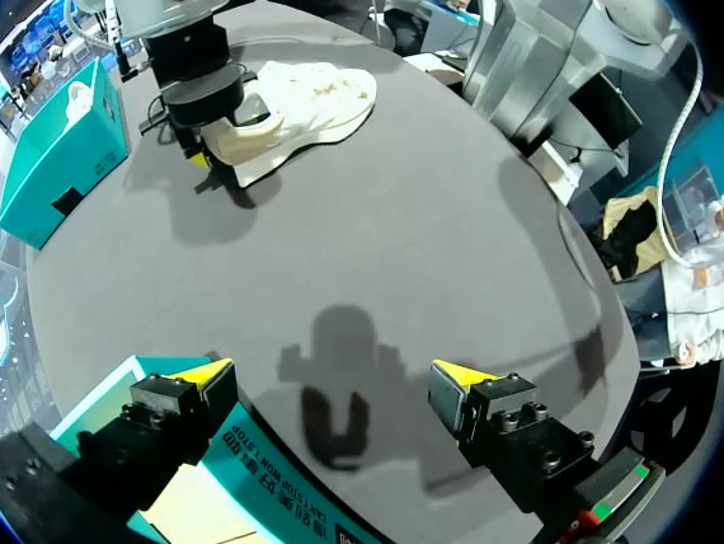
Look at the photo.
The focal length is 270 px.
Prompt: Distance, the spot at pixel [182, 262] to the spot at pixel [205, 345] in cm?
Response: 11.1 centimeters

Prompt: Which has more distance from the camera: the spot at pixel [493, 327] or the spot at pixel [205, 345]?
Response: the spot at pixel [493, 327]

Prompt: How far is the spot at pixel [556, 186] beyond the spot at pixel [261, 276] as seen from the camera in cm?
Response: 43.1 centimeters

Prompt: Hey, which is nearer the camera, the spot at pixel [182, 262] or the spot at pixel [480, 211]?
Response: the spot at pixel [182, 262]

